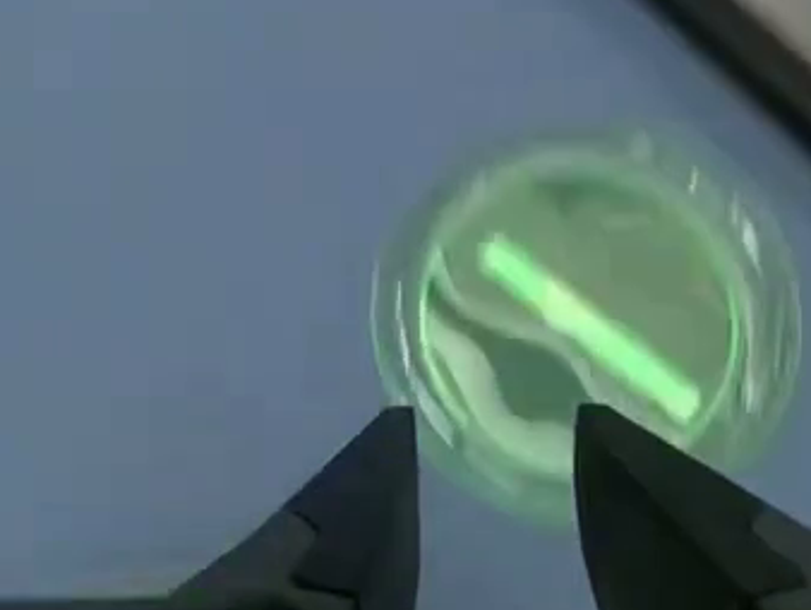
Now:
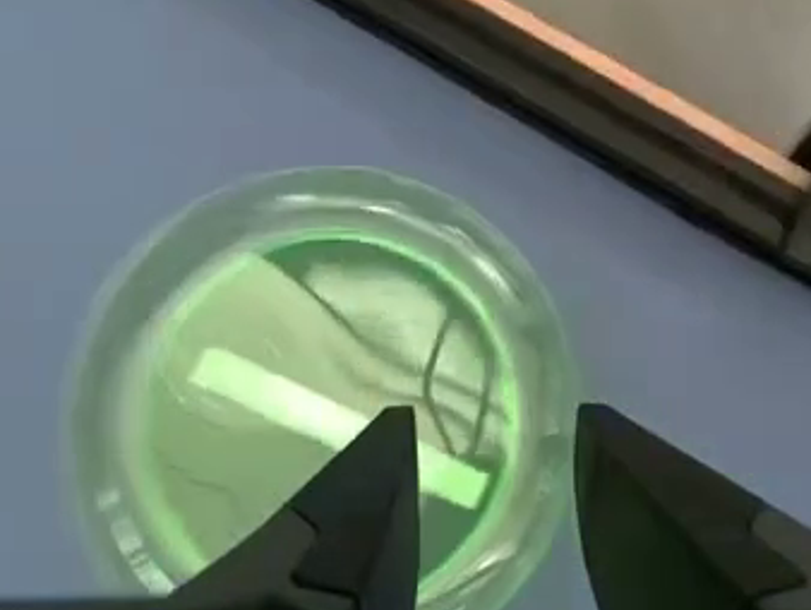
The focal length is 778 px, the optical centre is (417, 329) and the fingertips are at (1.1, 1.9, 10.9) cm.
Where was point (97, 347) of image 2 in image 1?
[414, 212]
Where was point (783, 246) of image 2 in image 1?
out of view
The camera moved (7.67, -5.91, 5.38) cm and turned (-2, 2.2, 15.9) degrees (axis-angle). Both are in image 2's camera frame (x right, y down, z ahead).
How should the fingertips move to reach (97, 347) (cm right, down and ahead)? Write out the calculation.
Match in image 1: (414, 212)
Lens distortion: small
Without the rotation = (414, 212) rotated by (2, -2.2, -15.9) degrees = (348, 194)
Disparity in x = 348 − 97 = 251 px
Pixels from centre = 348 − 417 = -69 px
Depth = (focal length × move right − pixels from centre × move ahead) ÷ disparity = (778 × 7.67 − (-69) × 5.38) ÷ 251 = (5967.26 − (-371.22)) ÷ 251 = 6338.48 ÷ 251 = 25.3 cm
Right of the camera = (x − centre x) × depth ÷ focal length = (97 − 417) × 25.3 ÷ 778 = -10.4 cm
Down from the camera = (y − centre y) × depth ÷ focal length = (347 − 329) × 25.3 ÷ 778 = 0.6 cm
From the fingertips = (right, down, depth) − fingertips = (-10.4, 0.6, 25.3) − (1.1, 1.9, 10.9) = (-11.5, -1.3, 14.4) cm
Between the fingers? no
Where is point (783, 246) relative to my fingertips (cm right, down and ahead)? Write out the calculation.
Match in image 1: out of view, so can't triangulate
Depth ≈ 23.5 cm
Right of the camera = (x − centre x) × depth ÷ focal length = (783 − 417) × 23.5 ÷ 778 = 11.1 cm
Down from the camera = (y − centre y) × depth ÷ focal length = (246 − 329) × 23.5 ÷ 778 = -2.5 cm
From the fingertips = (right, down, depth) − fingertips = (11.1, -2.5, 23.5) − (1.1, 1.9, 10.9) = (10.0, -4.4, 12.6) cm
Between the fingers? no
